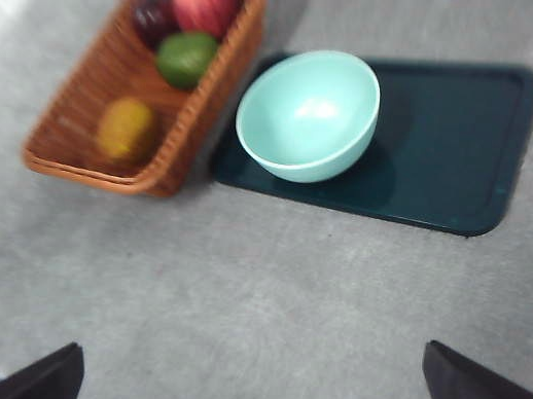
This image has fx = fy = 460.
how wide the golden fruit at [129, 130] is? 5.7 centimetres.
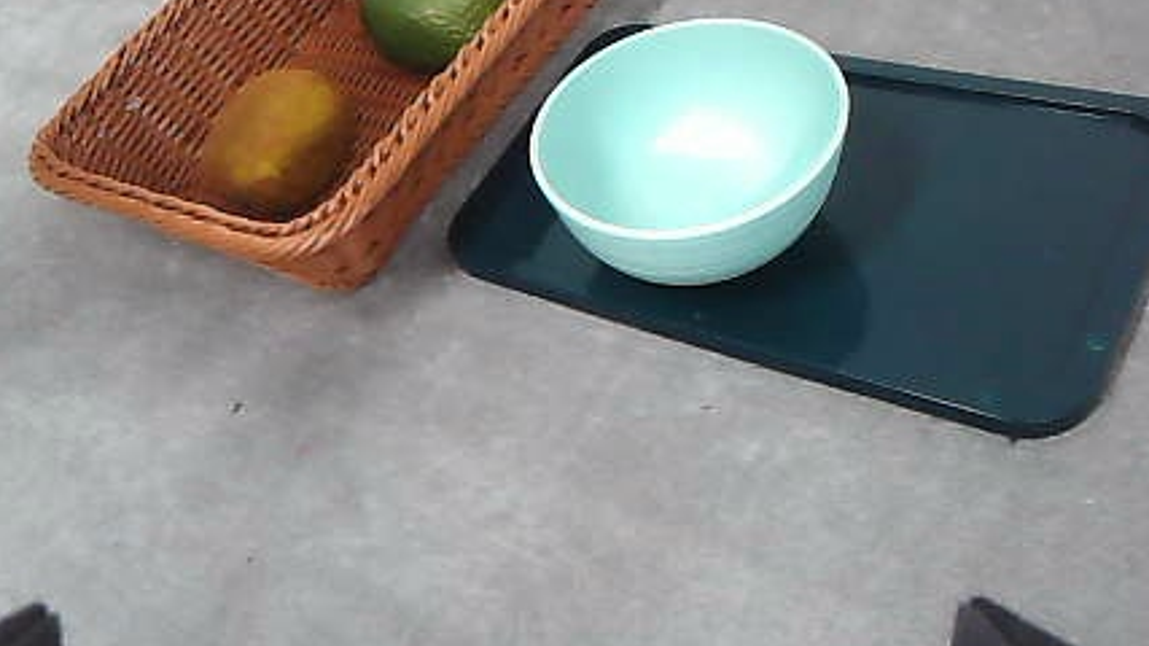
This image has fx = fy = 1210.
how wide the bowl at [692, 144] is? 11.6 centimetres.
